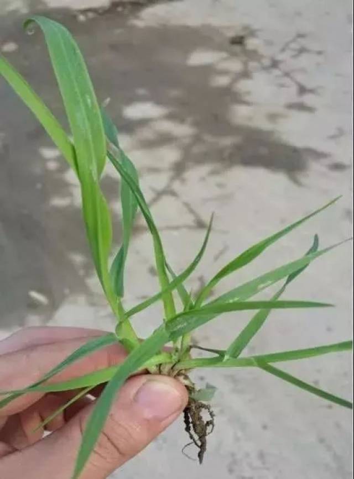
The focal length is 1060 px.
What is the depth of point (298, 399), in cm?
45.7
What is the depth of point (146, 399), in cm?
32.2
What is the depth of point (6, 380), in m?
0.35
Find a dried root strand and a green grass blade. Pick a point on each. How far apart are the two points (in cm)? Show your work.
Dried root strand: at (198, 426), depth ≈ 35.5 cm
Green grass blade: at (83, 139), depth ≈ 29.1 cm
Difference across the image ≈ 9.6 cm
Depth difference = 35.5 − 29.1 = 6.4 cm
Distance = √(difference across the image² + depth difference²) = √(9.6² + 6.4²) = 11.5 cm
